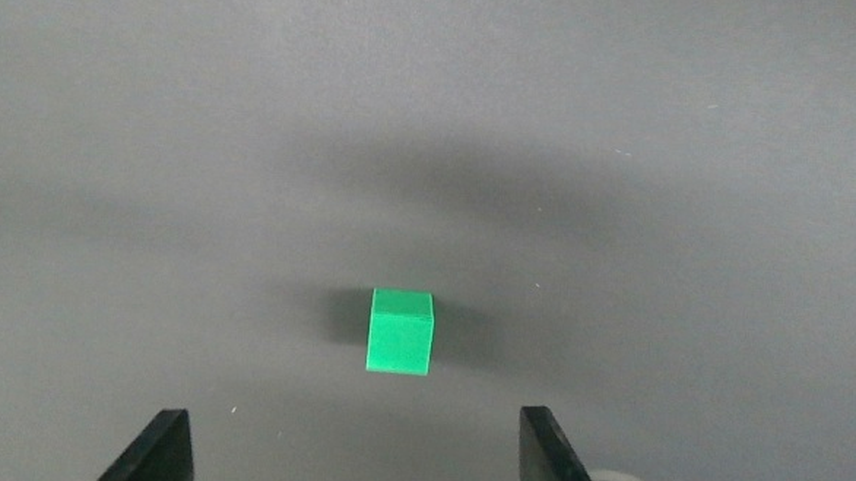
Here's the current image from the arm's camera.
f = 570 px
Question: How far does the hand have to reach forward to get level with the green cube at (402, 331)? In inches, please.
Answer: 5.6 in.

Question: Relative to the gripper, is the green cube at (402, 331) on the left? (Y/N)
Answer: N.

